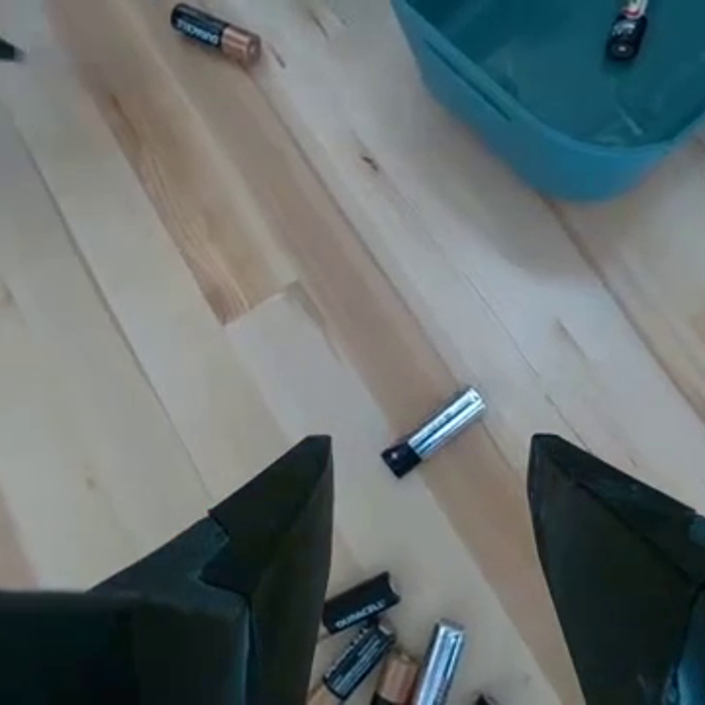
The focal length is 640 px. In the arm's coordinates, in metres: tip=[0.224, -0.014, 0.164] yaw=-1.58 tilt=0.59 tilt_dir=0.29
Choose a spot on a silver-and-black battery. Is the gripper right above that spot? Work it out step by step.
Silver-and-black battery: at (457, 418)
Spot straight below the gripper: (466, 480)
Gap right in the picture ≈ -0.003 m
Gap up in the picture ≈ 0.027 m
Picture right, in the arm's axes = (cos(yaw), sin(yaw)) = (cos(-1.58), sin(-1.58)) = (-0.009, -1.000)
Picture up, in the arm's axes = (-sin(yaw), cos(yaw)) = (1.000, -0.009)
Move = gap right * picture right + gap up * picture up = -0.003 * (-0.009, -1.000) + 0.027 * (1.000, -0.009) = (0.027, 0.003) m
New position = tip + move = (0.224, -0.014) + (0.027, 0.003) = (0.251, -0.011) m
Length of the move = sqrt(0.027^2 + 0.003^2) = 0.027 m
Lined up (within 0.02 m)? 0.027 >= 0.02, so no
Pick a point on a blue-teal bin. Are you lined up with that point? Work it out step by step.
Blue-teal bin: at (582, 116)
Spot straight below the gripper: (466, 480)
Gap right in the picture ≈ 0.056 m
Gap up in the picture ≈ 0.164 m
Picture right, in the arm's axes = (cos(yaw), sin(yaw)) = (cos(-1.58), sin(-1.58)) = (-0.009, -1.000)
Picture up, in the arm's axes = (-sin(yaw), cos(yaw)) = (1.000, -0.009)
Move = gap right * picture right + gap up * picture up = 0.056 * (-0.009, -1.000) + 0.164 * (1.000, -0.009) = (0.163, -0.057) m
New position = tip + move = (0.224, -0.014) + (0.163, -0.057) = (0.387, -0.071) m
Length of the move = sqrt(0.163^2 + (-0.057)^2) = 0.173 m
Lined up (within 0.02 m)? 0.173 >= 0.02, so no
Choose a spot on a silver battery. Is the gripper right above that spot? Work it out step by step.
Silver battery: at (443, 657)
Spot straight below the gripper: (466, 480)
Gap right in the picture ≈ -0.011 m
Gap up in the picture ≈ -0.070 m
Picture right, in the arm's axes = (cos(yaw), sin(yaw)) = (cos(-1.58), sin(-1.58)) = (-0.009, -1.000)
Picture up, in the arm's axes = (-sin(yaw), cos(yaw)) = (1.000, -0.009)
Move = gap right * picture right + gap up * picture up = -0.011 * (-0.009, -1.000) + (-0.070) * (1.000, -0.009) = (-0.070, 0.012) m
New position = tip + move = (0.224, -0.014) + (-0.070, 0.012) = (0.154, -0.002) m
Length of the move = sqrt((-0.070)^2 + 0.012^2) = 0.071 m
Lined up (within 0.02 m)? 0.071 >= 0.02, so no
